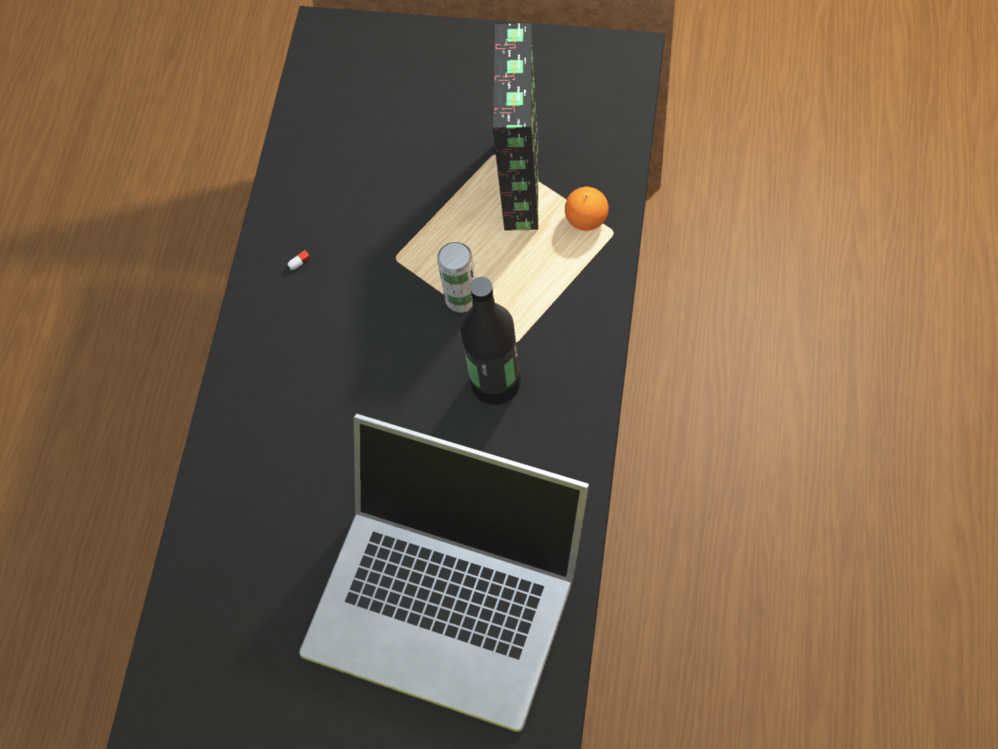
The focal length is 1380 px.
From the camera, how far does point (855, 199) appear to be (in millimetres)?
2919

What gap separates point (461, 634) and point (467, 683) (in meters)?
0.069

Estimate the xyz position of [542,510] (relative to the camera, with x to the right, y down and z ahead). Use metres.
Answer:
(0.059, 0.185, 1.869)

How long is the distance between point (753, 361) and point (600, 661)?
2.245 feet

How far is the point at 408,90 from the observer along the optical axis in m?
2.354

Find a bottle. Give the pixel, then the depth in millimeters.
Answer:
(490,346), 1919 millimeters

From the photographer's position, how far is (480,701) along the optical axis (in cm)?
188.7

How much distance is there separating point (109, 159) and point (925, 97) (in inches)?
71.38

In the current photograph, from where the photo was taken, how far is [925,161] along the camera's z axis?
2.948 meters

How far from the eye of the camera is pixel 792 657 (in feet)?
8.242

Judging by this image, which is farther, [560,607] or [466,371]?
[466,371]

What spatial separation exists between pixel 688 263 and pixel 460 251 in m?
0.943

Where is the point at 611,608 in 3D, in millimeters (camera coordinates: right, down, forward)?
(211, 437, 2572)

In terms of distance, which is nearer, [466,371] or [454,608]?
[454,608]

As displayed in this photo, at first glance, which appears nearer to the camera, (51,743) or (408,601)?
(408,601)

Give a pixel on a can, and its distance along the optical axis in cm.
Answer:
(457, 275), 205.0 cm

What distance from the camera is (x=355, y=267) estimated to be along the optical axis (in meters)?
2.210

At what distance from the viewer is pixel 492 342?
1.914 meters

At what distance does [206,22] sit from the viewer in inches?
127.45
